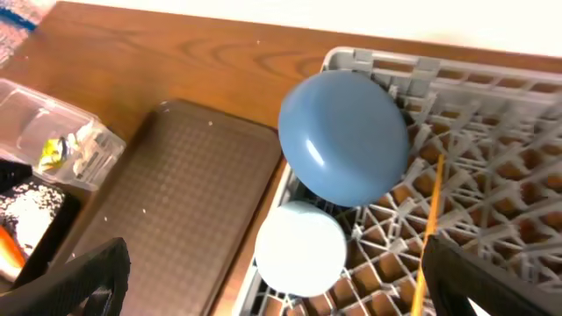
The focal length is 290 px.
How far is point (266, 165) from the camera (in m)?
0.50
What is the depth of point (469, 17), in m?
0.47
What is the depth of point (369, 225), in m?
0.42
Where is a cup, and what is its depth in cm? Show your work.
Position in the image: (300, 248)
Opposite edges: (260, 227), (340, 274)
Span in the image = sqrt((340 - 260)^2 + (274 - 227)^2) = 93 px
Physical span: about 11.3 cm
Distance from the camera = focal length * physical span / span in the image = 290 * 11.3 / 93 = 35.2 cm
